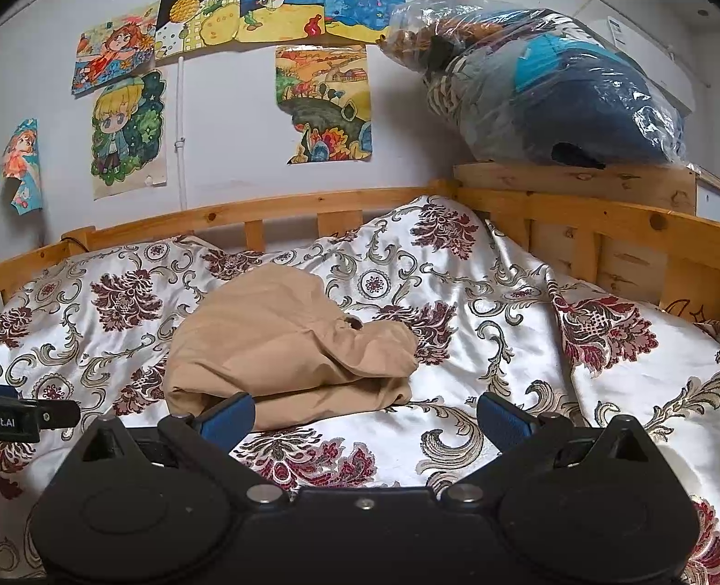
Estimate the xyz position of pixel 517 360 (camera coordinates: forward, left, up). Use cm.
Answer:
(36.1, -18.3, -7.6)

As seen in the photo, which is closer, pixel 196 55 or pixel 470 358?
pixel 470 358

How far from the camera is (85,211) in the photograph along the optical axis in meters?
0.772

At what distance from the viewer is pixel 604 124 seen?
0.367 m

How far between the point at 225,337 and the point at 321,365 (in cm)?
12.7

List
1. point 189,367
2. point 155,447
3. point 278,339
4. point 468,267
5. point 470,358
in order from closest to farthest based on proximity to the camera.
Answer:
1. point 155,447
2. point 189,367
3. point 278,339
4. point 470,358
5. point 468,267

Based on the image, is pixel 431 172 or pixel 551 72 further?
pixel 431 172

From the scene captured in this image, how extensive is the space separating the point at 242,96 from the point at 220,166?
214 mm

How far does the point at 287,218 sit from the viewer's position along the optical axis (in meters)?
0.886

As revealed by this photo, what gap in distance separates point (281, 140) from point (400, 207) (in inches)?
14.96

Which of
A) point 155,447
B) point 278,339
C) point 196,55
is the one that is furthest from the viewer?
point 196,55

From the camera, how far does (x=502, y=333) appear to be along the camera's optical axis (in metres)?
0.409

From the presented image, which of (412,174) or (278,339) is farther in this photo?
(412,174)

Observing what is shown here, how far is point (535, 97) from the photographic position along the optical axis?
46.6 cm

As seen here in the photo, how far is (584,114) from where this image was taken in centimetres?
39.3

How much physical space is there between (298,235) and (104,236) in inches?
22.36

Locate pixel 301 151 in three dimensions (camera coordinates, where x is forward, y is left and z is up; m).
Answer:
(0.892, 0.163, 0.394)

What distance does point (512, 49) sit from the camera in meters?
0.499

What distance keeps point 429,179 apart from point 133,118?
0.915m

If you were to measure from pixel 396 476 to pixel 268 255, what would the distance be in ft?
2.244

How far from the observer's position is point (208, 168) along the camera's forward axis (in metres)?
0.847

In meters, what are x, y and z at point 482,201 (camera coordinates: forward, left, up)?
(0.778, -0.296, 0.223)

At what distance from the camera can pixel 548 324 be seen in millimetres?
361
